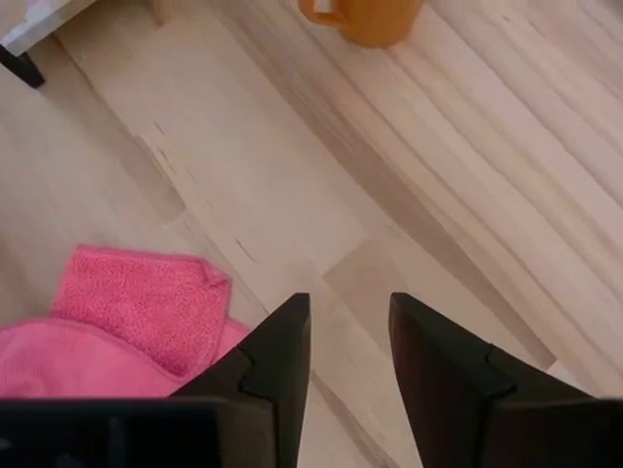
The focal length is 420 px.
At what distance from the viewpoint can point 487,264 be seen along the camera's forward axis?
310 mm

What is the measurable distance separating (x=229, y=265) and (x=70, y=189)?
0.138 meters

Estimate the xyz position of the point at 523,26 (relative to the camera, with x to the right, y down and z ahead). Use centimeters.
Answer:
(17.5, -17.1, 34.5)

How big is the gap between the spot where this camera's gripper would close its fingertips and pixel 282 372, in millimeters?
47

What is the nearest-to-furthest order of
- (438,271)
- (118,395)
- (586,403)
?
1. (586,403)
2. (118,395)
3. (438,271)

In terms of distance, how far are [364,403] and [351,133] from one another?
0.657ft

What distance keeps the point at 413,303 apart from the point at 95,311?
0.871 feet

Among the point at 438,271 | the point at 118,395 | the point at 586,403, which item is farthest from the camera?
the point at 438,271

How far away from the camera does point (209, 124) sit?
33.4 cm

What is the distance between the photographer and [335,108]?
1.098 ft

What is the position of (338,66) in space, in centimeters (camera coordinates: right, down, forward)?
(2.2, -13.5, 34.1)

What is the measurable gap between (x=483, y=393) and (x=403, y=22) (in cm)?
31.8

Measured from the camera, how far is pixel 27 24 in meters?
0.303

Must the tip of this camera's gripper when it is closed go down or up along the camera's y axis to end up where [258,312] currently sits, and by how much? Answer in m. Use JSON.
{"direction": "down", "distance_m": 0.037}

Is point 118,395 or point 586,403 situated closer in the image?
point 586,403

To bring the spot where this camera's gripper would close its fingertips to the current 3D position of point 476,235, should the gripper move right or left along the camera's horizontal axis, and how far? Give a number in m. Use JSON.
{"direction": "right", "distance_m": 0.112}

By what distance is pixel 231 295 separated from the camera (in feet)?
1.010

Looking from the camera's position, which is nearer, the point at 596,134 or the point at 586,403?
the point at 586,403

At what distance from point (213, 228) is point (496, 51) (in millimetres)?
268

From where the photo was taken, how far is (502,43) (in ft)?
1.125

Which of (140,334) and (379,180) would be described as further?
(379,180)

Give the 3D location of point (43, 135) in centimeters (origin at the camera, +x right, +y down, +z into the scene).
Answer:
(-21.2, -7.8, 33.5)

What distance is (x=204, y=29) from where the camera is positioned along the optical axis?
1.147ft

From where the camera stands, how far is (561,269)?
1.011 feet

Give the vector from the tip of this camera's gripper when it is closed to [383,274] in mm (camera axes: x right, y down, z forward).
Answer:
(41, 11, 201)

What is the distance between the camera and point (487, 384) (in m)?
0.062
